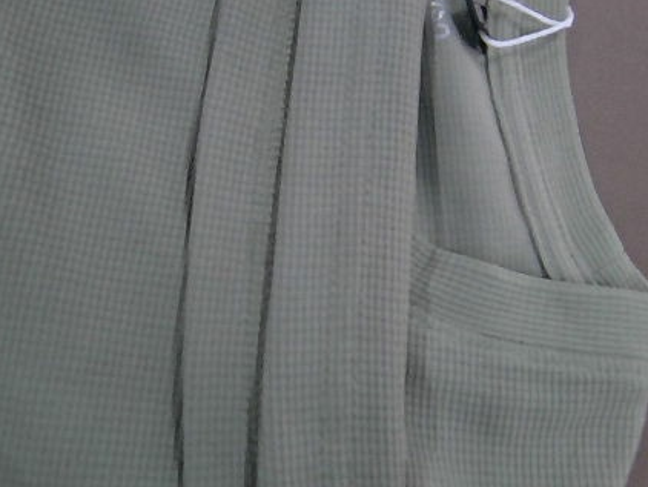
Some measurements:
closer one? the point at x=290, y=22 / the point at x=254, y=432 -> point at x=254, y=432
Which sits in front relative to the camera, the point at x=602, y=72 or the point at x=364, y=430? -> point at x=364, y=430
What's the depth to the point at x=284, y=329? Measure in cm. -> 17.7
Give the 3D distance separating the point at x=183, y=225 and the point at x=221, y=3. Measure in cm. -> 6.3
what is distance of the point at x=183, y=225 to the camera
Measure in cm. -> 17.7
